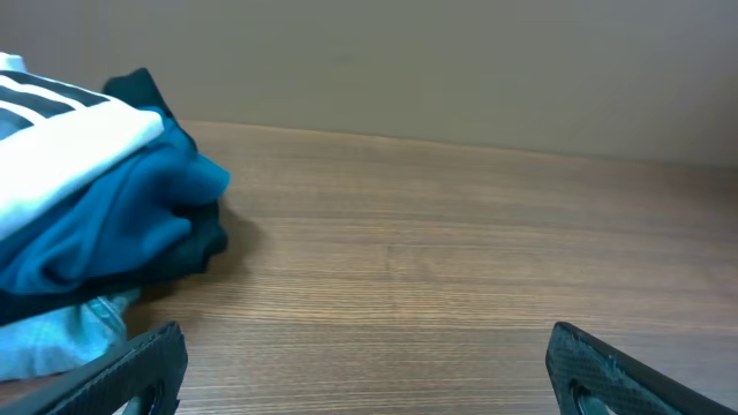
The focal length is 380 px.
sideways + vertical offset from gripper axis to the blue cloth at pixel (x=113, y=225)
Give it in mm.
160 millimetres to the left, 40 millimetres down
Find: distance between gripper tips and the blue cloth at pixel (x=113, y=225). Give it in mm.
about 212 millimetres
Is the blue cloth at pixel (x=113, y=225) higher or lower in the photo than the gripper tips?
higher
